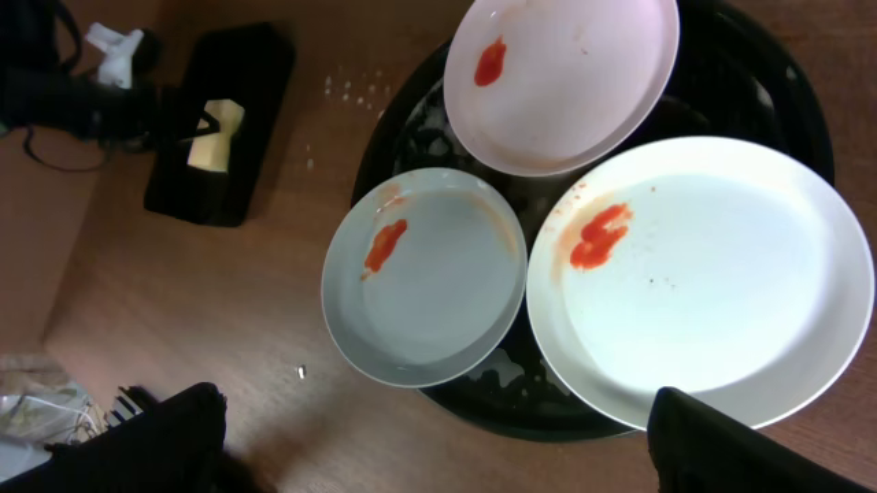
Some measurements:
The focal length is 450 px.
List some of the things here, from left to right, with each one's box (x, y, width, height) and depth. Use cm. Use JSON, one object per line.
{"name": "white plate", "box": [322, 168, 204, 220], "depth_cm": 37.7}
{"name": "black round tray", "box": [352, 0, 481, 441], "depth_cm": 30.4}
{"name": "white plate", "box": [444, 0, 236, 177], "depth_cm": 35.4}
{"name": "white plate", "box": [528, 137, 346, 292], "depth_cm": 27.1}

